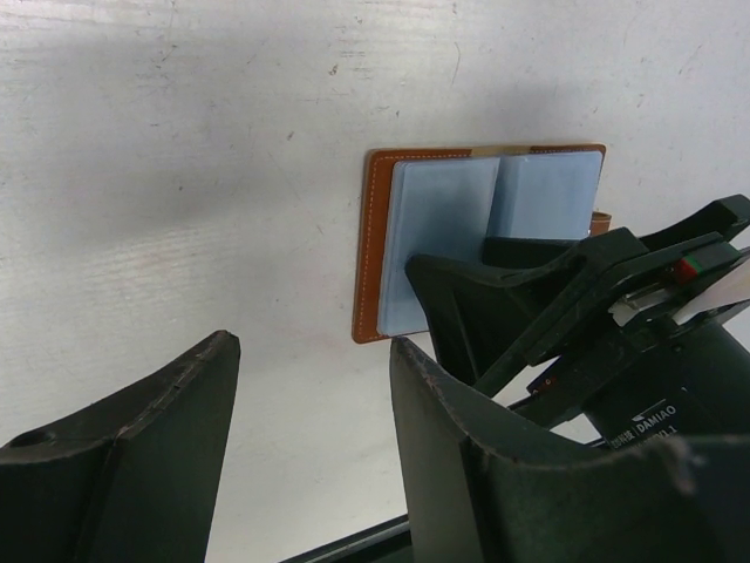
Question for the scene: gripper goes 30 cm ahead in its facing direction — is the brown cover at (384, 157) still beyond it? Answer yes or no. No.
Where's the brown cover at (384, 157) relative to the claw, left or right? right
